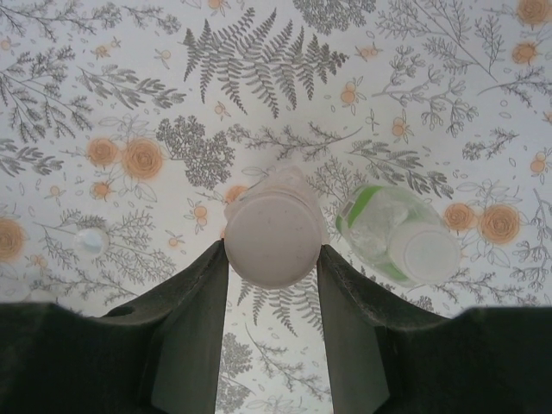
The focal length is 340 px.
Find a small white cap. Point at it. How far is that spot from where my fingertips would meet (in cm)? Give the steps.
Where the fingertips would meet: at (273, 249), depth ≈ 14.9 cm
Small white cap: at (90, 243), depth ≈ 34.3 cm
Ahead = object depth - fingertip depth = 34.3 - 14.9 = 19.4 cm
Right of the fingertips ≈ -18.8 cm
Down from the fingertips ≈ 2.0 cm
Straight-line distance = √(ahead² + right² + down²) = √(19.4² + (-18.8)² + 2.0²) = 27.1 cm
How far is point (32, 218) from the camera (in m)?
0.349
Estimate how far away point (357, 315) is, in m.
0.076
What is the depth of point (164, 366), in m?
0.065
